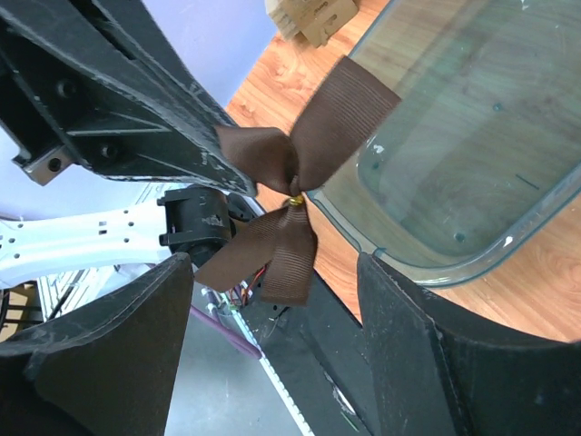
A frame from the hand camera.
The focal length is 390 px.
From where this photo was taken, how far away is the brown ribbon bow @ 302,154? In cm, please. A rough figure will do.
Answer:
Approx. 12 cm
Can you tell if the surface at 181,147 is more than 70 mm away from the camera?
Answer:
Yes
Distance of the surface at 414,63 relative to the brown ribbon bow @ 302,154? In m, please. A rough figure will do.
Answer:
Approx. 0.41 m
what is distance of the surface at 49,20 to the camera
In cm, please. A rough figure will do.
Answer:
Approx. 11 cm
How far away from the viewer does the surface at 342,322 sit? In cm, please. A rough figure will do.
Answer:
Approx. 43 cm
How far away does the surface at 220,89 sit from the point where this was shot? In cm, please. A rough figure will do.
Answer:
Approx. 70 cm
